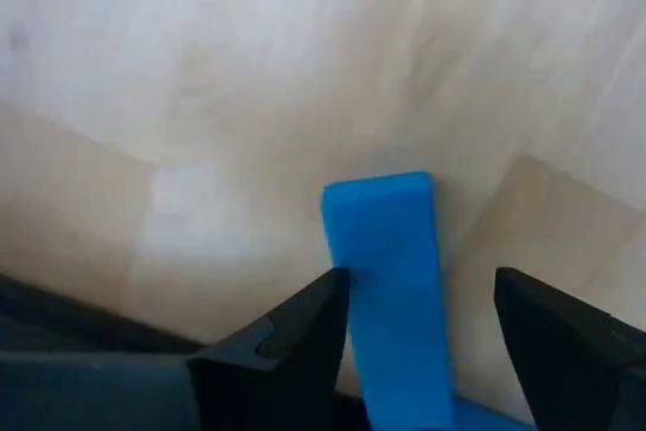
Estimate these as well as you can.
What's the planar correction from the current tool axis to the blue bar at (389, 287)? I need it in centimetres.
Left: 0.6 cm; down: 0.2 cm.
